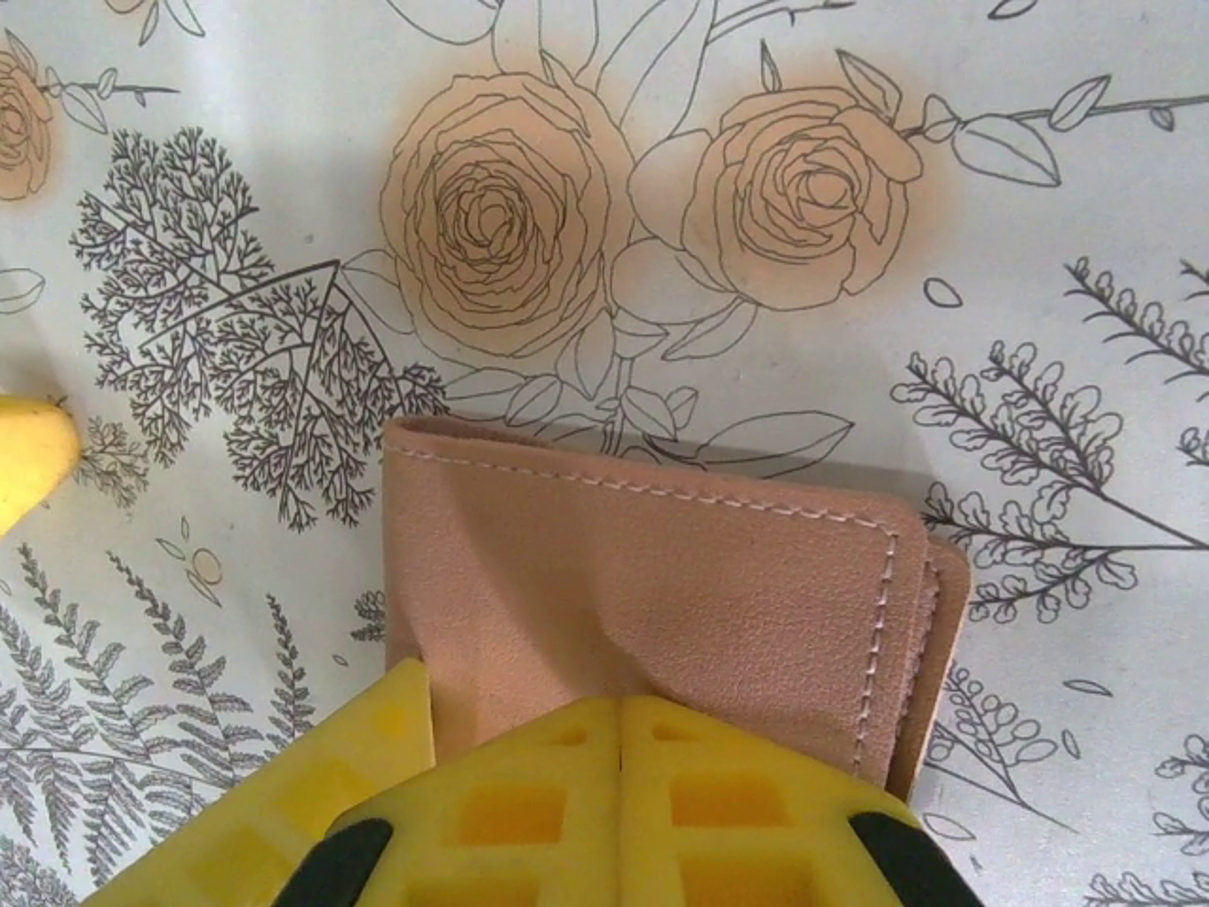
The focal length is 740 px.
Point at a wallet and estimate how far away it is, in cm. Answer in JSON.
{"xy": [556, 577], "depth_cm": 10.2}
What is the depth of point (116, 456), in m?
0.145
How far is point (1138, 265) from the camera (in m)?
0.078
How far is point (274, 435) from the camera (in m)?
0.128
